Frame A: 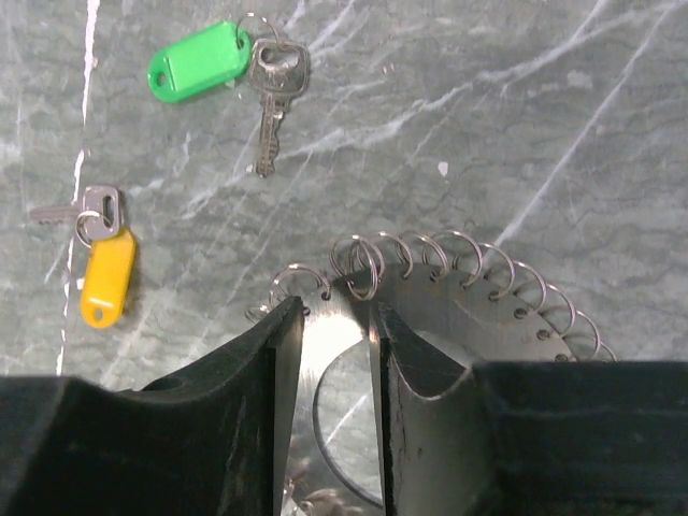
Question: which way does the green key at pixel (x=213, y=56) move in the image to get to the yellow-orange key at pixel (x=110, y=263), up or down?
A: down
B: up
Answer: A

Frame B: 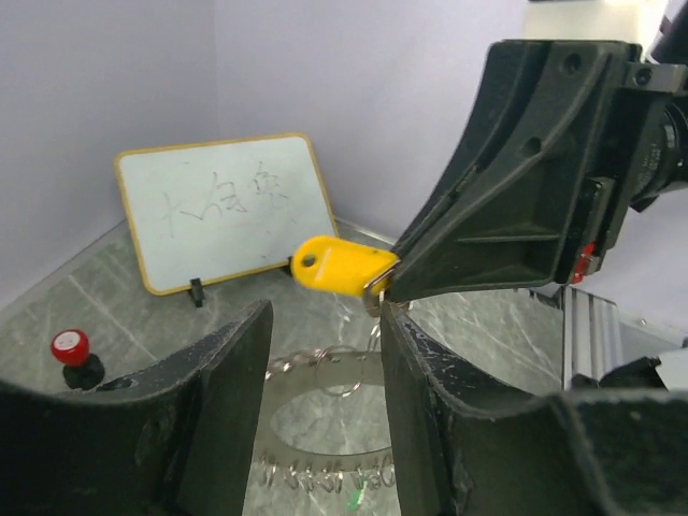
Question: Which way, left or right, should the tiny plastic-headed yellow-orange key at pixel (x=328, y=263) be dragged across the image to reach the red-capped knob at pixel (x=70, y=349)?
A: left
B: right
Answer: A

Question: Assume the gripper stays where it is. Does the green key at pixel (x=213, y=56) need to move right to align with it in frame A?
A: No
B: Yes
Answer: B

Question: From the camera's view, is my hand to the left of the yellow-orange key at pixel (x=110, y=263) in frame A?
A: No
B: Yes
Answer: A

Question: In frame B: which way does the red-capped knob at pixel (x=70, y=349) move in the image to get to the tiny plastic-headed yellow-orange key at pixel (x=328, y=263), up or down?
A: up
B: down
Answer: A

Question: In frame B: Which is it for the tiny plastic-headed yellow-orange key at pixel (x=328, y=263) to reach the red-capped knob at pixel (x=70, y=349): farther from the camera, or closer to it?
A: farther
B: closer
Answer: A

